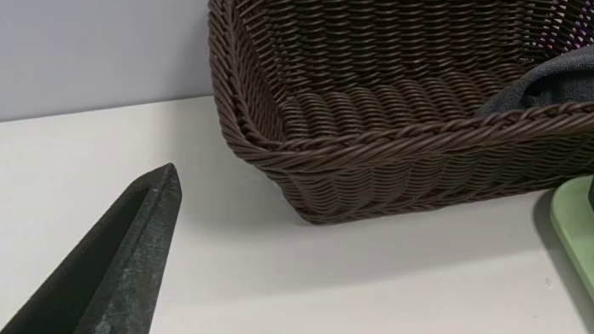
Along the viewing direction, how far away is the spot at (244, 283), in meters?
approximately 0.344 m
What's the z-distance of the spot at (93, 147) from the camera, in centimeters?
approximately 44.8 cm
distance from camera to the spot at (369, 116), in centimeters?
approximately 42.8 cm
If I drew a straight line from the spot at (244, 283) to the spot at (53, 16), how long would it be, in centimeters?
approximately 24.8 cm
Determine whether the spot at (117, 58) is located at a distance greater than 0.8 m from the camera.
no
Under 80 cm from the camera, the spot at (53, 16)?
yes
